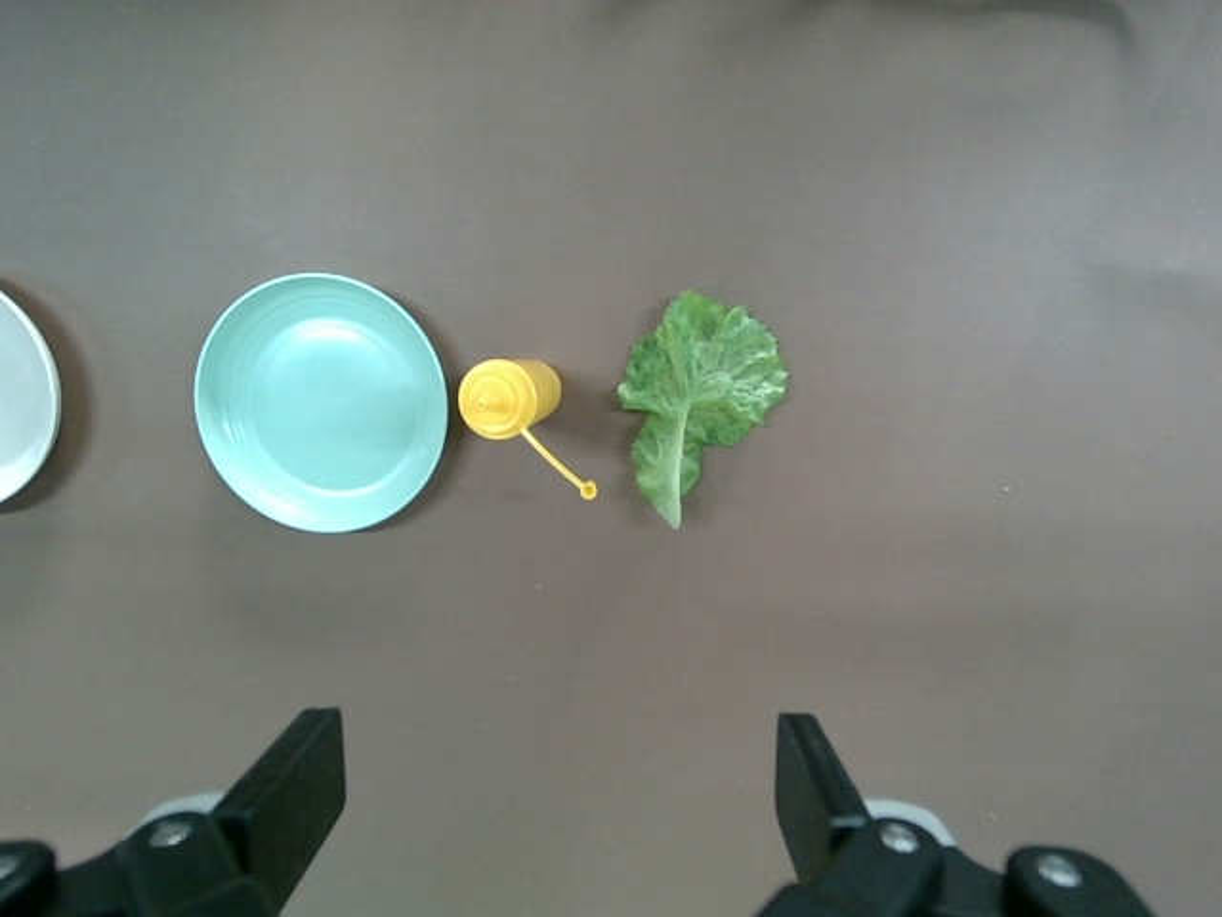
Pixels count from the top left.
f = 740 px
Give me the signed offset of the green lettuce leaf from the camera along each of the axes x right, y up, z backward, in cm.
=> 6.9, 6.6, -55.3
Locate the yellow squeeze bottle in 3D relative to the camera. Output x, y, z in cm, where the axes are x right, y up, z backward.
=> -6.3, 3.8, -43.1
